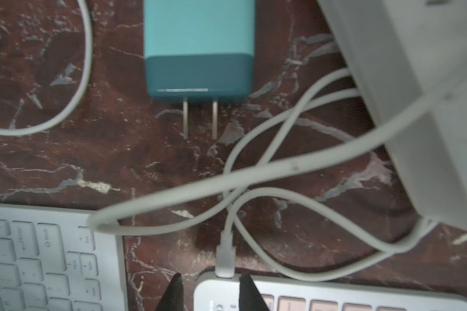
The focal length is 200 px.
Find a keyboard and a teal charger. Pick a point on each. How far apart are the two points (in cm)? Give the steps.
Keyboard: pixel (31, 288), depth ≈ 12.7 cm
Teal charger: pixel (198, 32), depth ≈ 7.0 cm
Offset in the image plane ≈ 16.2 cm
Depth offset = 12.7 - 7.0 = 5.7 cm
Total distance = √(offset in the image plane² + depth offset²) = √(16.2² + 5.7²) = 17.2 cm
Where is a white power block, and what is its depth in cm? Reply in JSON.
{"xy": [406, 40], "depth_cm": 6.1}
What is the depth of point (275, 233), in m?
0.109
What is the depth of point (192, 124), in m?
0.102
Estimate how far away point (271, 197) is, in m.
0.105
